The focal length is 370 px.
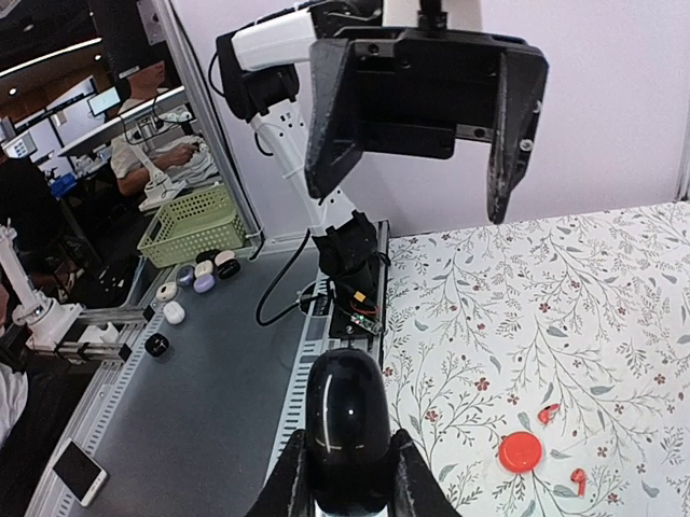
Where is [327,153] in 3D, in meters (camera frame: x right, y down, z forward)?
(-0.008, -0.041, 0.143)

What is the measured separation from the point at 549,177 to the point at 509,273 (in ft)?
0.85

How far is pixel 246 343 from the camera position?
23.45 inches

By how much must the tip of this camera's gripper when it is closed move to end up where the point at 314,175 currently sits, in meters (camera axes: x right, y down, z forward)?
(-0.013, -0.083, 0.042)

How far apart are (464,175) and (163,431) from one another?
711 millimetres

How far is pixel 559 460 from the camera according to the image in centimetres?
31.7

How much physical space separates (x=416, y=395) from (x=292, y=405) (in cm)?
16.9

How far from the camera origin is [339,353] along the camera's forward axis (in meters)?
0.09

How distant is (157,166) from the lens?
1253 millimetres

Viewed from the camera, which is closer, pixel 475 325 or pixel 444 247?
pixel 475 325

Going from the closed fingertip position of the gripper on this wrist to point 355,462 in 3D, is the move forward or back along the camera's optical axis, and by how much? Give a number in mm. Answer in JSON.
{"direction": "back", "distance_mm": 20}

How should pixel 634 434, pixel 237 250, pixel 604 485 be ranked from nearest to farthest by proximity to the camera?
pixel 604 485, pixel 634 434, pixel 237 250

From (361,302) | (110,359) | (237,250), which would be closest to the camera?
(361,302)

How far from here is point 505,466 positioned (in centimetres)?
33.0

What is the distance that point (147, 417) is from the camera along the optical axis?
504 millimetres

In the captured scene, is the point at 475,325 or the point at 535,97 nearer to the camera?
the point at 535,97

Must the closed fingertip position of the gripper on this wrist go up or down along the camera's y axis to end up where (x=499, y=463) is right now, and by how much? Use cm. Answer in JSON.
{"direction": "down", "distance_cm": 17.7}

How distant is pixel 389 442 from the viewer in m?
0.08

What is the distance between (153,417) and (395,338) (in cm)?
41.1

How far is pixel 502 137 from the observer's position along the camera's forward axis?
0.12 metres

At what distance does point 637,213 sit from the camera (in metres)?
0.59

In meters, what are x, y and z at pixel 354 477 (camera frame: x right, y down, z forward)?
(0.002, 0.049, 0.072)

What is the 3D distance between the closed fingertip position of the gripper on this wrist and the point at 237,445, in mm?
427

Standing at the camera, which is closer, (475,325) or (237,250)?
(475,325)

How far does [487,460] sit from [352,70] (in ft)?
1.31

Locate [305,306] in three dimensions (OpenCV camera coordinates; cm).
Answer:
(-7.1, 8.7, 63.2)

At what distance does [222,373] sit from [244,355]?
46mm
